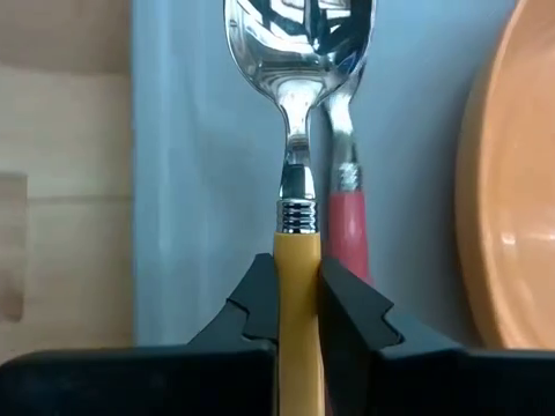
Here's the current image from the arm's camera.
Of the two, the fork at [345, 220] and the spoon at [297, 138], which is closest to the camera? Reply in plain English.
Answer:
Looks like the spoon.
Of the two, pixel [197, 119] and pixel [553, 124], which is closest to the camera? Reply in plain English.
Answer:
That would be pixel [197, 119].
I'd like the distance from the camera to pixel [245, 73]. Reply in plain English.
Answer:
Estimated at 10.2 centimeters.
Between the spoon at [297, 138] and pixel [197, 119], how far is it? Reply in plain English.
Answer:
About 4.3 centimeters, straight-line.
So how far away from us is pixel [493, 306] in this picture? Reply in plain English.
Answer:
Maybe 12.9 centimeters.
